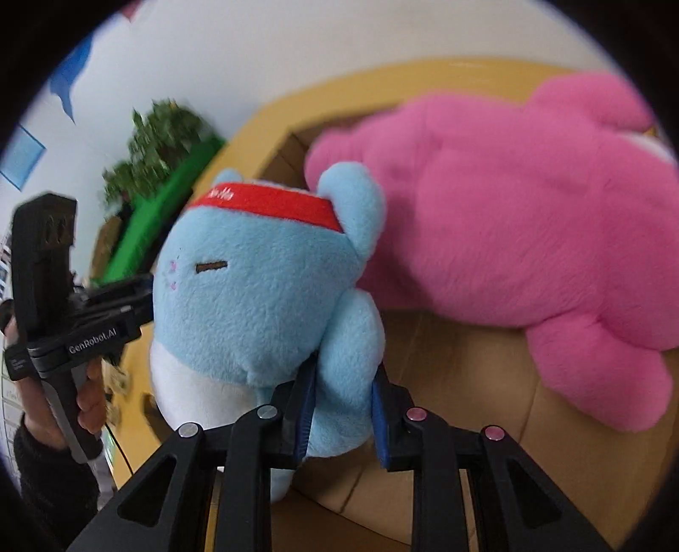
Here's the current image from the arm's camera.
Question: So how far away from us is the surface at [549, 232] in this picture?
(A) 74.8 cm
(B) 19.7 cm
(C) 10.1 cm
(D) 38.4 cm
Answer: C

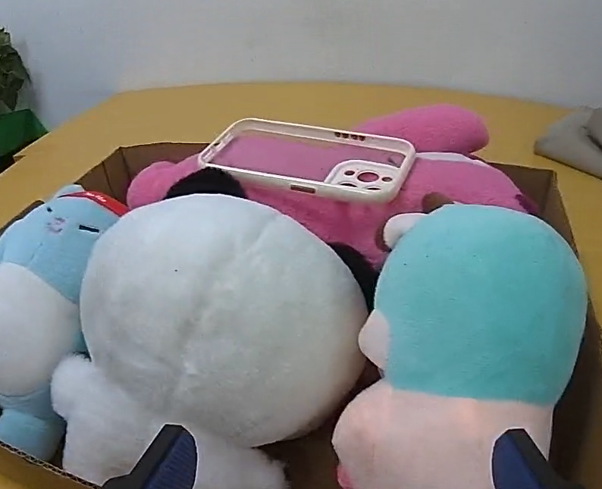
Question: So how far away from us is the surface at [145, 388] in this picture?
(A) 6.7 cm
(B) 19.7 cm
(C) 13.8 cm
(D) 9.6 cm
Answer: B

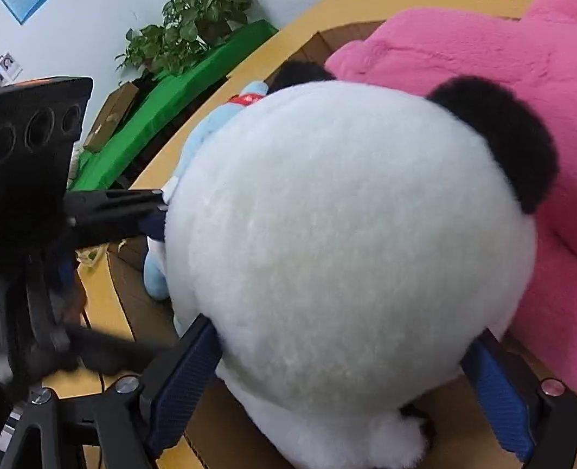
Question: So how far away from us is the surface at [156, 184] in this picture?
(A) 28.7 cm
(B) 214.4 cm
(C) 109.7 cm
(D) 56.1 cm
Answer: D

